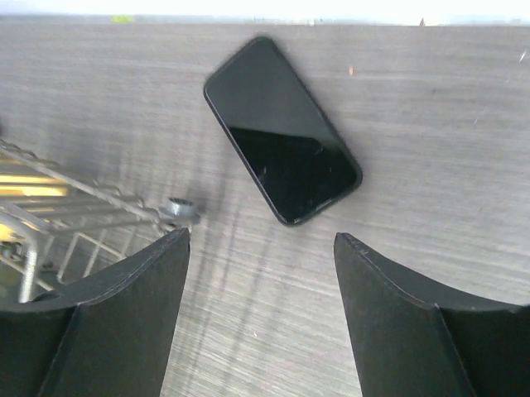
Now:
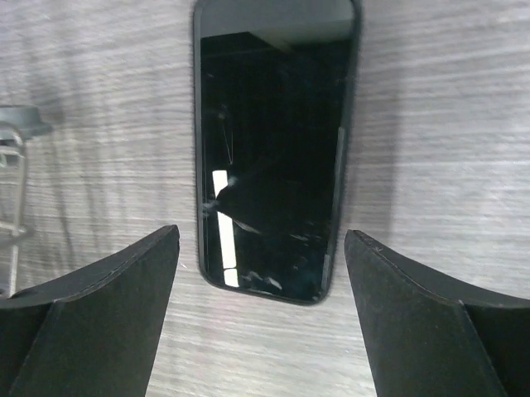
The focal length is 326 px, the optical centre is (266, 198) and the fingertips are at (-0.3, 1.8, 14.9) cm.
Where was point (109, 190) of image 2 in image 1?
[219, 267]
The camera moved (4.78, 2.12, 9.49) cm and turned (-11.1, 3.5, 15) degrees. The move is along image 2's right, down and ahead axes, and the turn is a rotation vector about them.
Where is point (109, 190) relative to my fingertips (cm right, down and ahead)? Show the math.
Same point in image 1: (219, 267)
Lens distortion: small
With the camera's turn undone = (219, 267) rotated by (11.1, -3.5, -15) degrees = (211, 216)
Parallax in x = 211 - 109 = 102 px
Pixels from centre = 211 - 266 = -55 px
Depth = (focal length * move right - pixels from centre * move ahead) / parallax = (326 * 4.78 - (-55) * 9.49) / 102 = (1558.28 - (-521.95)) / 102 = 2080.23 / 102 = 20.4 cm
Right of the camera = (x - centre x) * depth / focal length = (109 - 266) * 20.4 / 326 = -9.8 cm
Down from the camera = (y - centre y) * depth / focal length = (190 - 198) * 20.4 / 326 = -0.5 cm
Offset = (right, down, depth) - fingertips = (-9.8, -0.5, 20.4) - (-0.3, 1.8, 14.9) = (-9.5, -2.3, 5.5) cm
Would the fingertips close on that exact spot? no
